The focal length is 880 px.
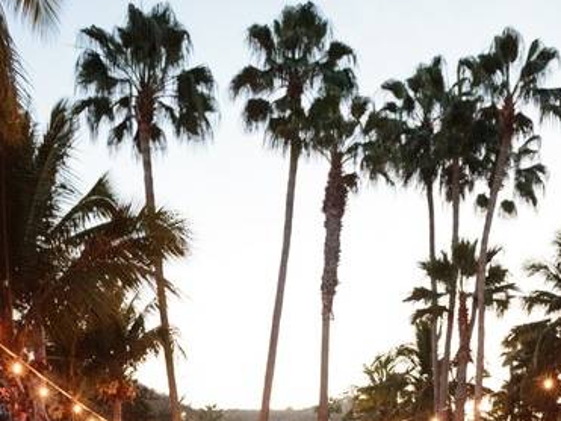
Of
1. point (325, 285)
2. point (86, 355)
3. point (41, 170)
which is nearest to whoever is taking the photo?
point (41, 170)

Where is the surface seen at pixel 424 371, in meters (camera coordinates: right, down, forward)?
(5.87, 6.57, 35.75)

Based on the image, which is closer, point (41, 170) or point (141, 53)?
point (41, 170)

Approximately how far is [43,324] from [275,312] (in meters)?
11.9

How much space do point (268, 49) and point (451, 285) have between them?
8.72 meters

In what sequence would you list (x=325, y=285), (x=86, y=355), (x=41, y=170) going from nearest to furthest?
(x=41, y=170), (x=86, y=355), (x=325, y=285)

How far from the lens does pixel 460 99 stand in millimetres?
26028

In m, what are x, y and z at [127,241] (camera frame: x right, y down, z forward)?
(-2.00, 0.41, 11.67)

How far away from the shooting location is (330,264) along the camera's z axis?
86.9ft

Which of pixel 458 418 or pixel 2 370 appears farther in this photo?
pixel 458 418

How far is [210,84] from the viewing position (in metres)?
24.1

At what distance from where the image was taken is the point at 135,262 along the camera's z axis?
11.7 m

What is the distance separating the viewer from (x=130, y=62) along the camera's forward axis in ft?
77.3

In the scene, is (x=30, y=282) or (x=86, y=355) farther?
(x=86, y=355)

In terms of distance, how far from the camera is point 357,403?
3973 cm

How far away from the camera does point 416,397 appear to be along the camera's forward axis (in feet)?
115

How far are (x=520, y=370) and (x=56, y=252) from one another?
2459 centimetres

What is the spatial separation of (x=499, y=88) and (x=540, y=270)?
26.2 ft

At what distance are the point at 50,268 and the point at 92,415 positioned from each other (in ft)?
18.8

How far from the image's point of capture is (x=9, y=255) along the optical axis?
11.5 metres

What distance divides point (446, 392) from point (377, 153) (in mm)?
7736

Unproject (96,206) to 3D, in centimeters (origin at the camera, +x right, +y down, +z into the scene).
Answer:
(-257, -6, 1239)

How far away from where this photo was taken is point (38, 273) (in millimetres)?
11873
